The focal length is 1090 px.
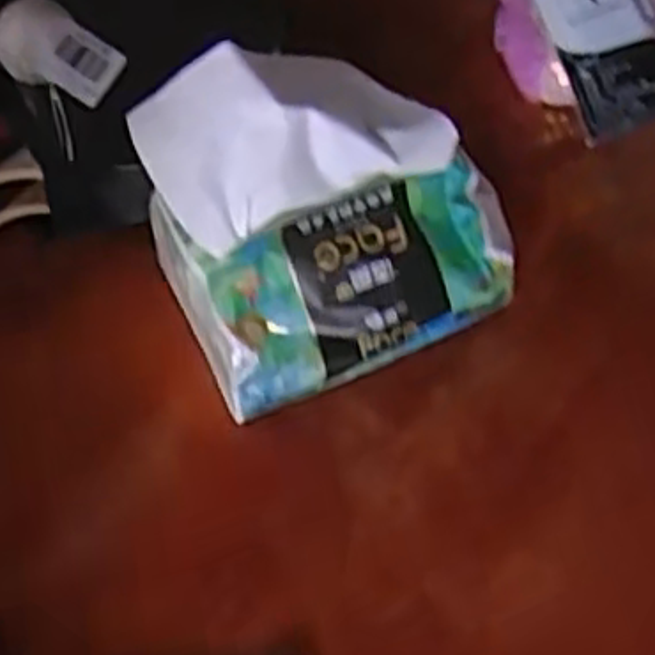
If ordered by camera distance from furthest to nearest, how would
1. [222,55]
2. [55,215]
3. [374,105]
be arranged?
[55,215] → [374,105] → [222,55]

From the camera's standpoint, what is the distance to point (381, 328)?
454mm

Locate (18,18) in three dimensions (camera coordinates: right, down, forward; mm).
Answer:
(-141, -141, 497)

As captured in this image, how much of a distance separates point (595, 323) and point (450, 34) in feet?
0.659

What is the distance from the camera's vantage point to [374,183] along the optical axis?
44.9 centimetres

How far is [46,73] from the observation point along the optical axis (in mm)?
495

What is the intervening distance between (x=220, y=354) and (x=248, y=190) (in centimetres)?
6.7

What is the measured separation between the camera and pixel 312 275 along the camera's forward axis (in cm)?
44.6

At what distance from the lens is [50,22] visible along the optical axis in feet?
1.627

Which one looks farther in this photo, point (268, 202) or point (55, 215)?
point (55, 215)

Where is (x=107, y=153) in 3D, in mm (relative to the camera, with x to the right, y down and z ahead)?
(-102, -80, 501)

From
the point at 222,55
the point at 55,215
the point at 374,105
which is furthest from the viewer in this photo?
the point at 55,215

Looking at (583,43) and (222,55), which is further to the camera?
(583,43)

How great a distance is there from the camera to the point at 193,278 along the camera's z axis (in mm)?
458

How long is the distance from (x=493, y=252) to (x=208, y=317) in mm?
125

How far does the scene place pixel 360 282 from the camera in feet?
1.479

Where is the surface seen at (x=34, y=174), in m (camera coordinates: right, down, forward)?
(-0.134, -0.070, 0.497)

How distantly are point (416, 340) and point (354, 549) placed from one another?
99 mm

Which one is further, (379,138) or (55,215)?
(55,215)

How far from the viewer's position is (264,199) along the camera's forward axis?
43.8 centimetres

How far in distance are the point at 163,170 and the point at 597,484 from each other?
21.7 cm

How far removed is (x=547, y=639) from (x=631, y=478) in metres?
0.078

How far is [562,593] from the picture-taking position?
427mm
